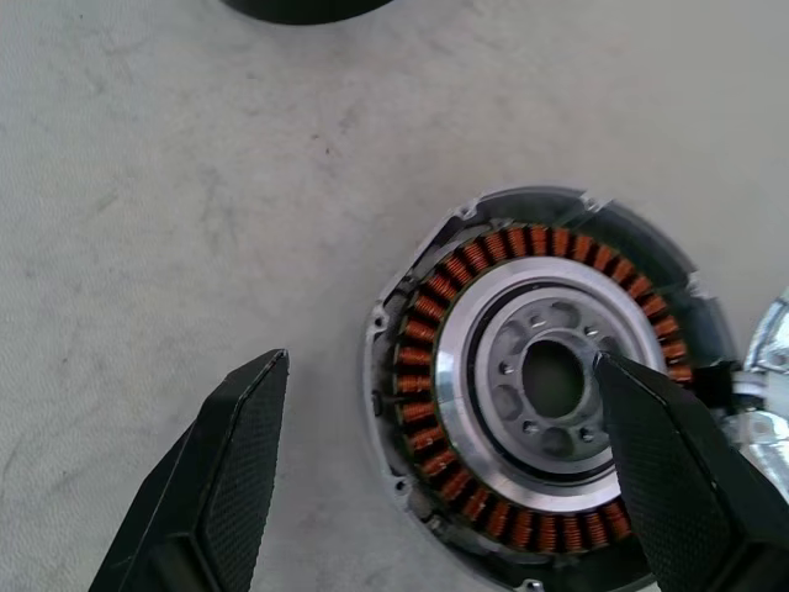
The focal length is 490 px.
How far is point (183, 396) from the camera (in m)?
0.116
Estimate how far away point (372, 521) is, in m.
0.115
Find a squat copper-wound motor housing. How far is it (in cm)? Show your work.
Pixel: (535, 278)
Edges: (467, 565), (602, 203)
Size in the image = sqrt((602 - 467)^2 + (565 - 203)^2) = 386 px
True size: about 9.7 cm
Depth = focal length * true size / size in the image = 490 * 9.7 / 386 = 12.3 cm
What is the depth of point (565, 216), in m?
0.134
